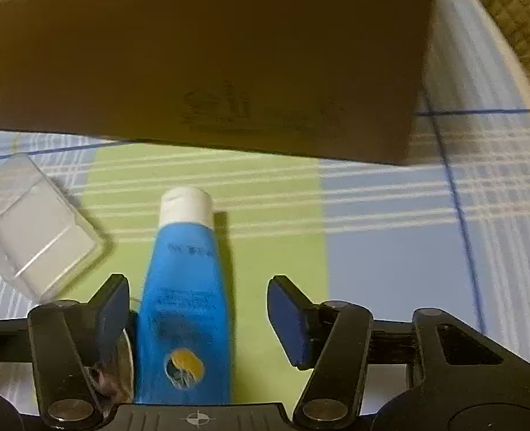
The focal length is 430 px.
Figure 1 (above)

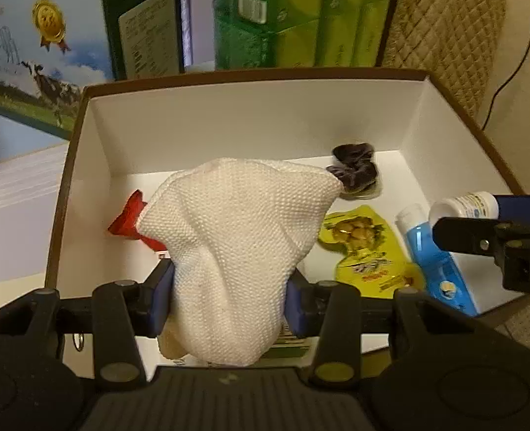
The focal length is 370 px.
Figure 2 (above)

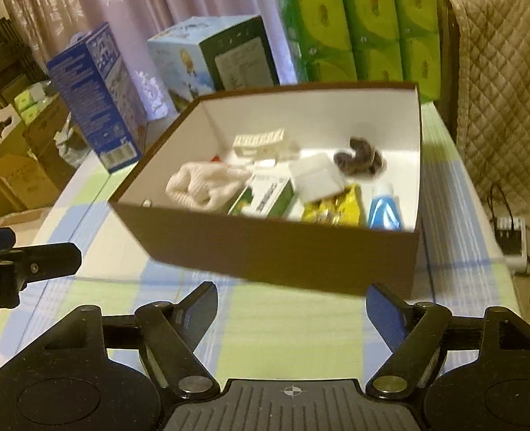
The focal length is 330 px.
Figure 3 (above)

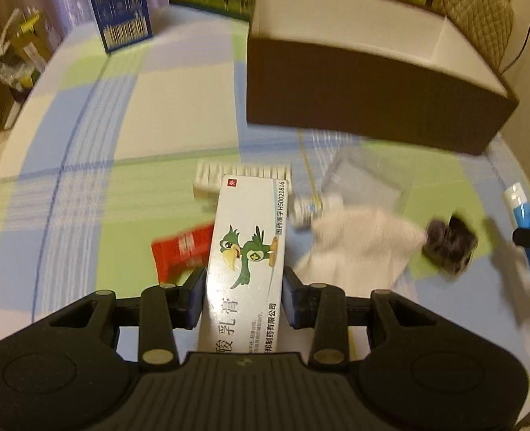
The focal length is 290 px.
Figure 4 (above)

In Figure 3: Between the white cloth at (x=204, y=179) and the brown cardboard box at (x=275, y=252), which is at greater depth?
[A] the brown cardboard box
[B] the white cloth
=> B
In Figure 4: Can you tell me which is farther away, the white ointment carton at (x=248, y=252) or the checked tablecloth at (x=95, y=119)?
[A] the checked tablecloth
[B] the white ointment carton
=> A
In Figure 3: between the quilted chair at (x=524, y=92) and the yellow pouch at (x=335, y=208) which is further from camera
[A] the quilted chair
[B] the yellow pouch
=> A
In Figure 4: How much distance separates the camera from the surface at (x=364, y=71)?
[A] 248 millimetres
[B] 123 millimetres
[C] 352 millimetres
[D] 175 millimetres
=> A
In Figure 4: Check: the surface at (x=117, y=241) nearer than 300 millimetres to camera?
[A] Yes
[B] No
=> A
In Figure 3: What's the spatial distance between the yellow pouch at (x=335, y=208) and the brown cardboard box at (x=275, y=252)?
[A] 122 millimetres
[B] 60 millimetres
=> A
